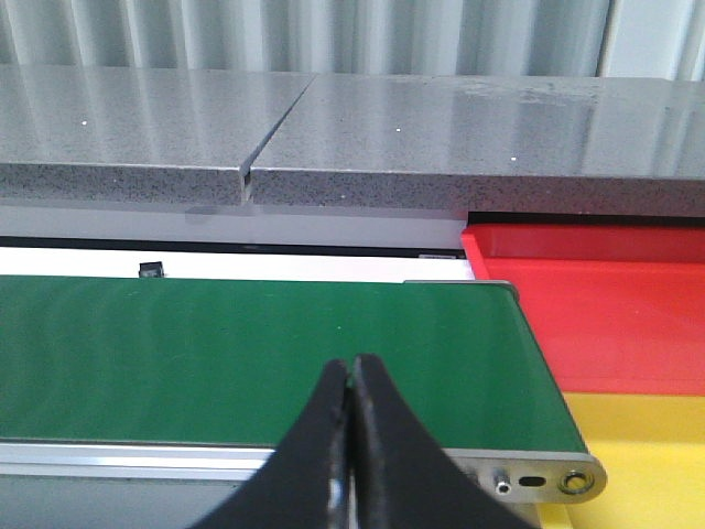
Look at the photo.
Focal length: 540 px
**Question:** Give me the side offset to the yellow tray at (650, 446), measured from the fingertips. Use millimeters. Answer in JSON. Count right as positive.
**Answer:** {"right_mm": 179}

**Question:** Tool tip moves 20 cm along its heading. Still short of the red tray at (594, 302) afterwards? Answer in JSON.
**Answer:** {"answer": true}

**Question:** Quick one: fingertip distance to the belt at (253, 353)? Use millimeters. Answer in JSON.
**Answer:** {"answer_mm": 201}

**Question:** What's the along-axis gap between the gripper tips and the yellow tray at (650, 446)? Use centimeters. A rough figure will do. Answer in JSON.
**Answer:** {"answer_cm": 17}

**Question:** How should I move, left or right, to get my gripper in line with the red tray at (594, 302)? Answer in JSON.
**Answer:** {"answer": "right"}

